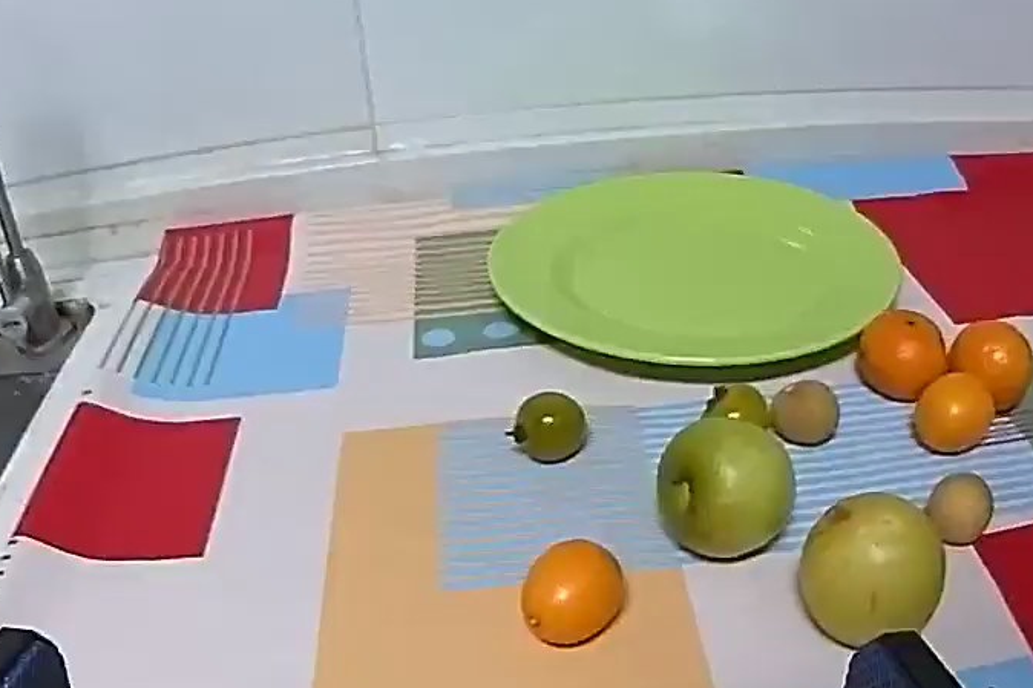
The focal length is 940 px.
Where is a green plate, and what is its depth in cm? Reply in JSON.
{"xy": [650, 265], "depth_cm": 50.4}
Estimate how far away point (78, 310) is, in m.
0.567
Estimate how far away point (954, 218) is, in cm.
52.5
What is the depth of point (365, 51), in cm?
56.2
